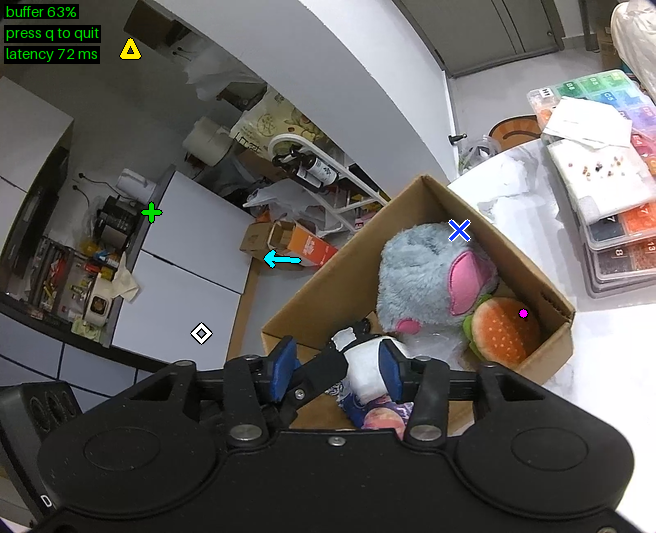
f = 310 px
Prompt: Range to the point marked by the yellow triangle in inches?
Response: Roughly 46.2 inches.

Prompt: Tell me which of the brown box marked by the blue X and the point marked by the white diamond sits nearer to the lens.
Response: The brown box marked by the blue X.

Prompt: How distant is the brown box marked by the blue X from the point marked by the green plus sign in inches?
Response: Roughly 61.9 inches.

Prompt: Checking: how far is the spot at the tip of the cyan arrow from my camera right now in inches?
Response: Roughly 60.4 inches.

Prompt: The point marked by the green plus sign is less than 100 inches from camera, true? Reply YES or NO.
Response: YES.

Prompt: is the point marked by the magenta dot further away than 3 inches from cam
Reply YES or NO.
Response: YES.

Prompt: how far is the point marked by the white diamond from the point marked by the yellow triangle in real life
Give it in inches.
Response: Roughly 71.4 inches.

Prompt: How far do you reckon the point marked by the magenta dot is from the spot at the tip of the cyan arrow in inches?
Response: Roughly 56.5 inches.

